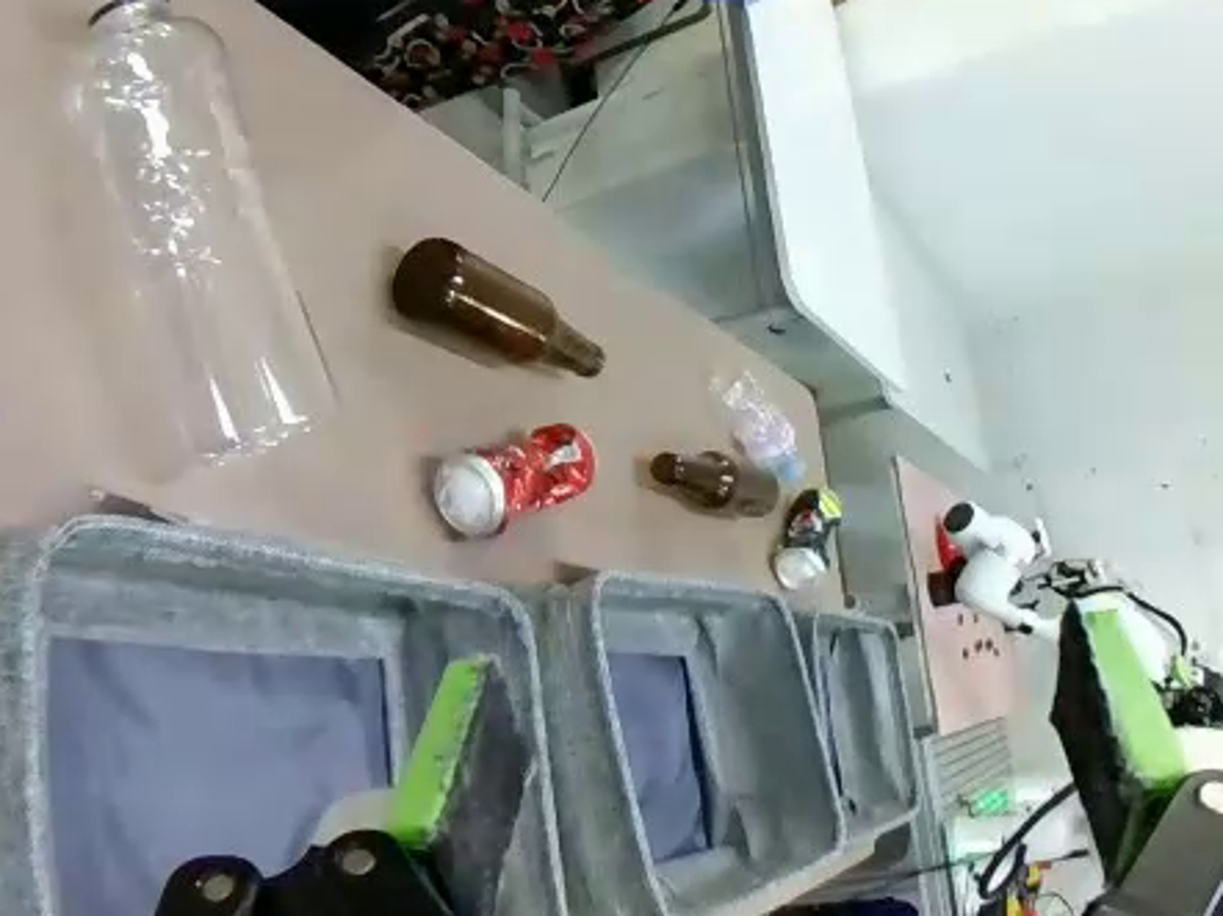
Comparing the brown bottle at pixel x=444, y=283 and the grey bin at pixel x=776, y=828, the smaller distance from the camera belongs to the brown bottle.
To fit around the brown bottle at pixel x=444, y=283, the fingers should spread 4.4 cm.
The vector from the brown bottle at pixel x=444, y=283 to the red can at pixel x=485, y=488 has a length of 12.2 cm.
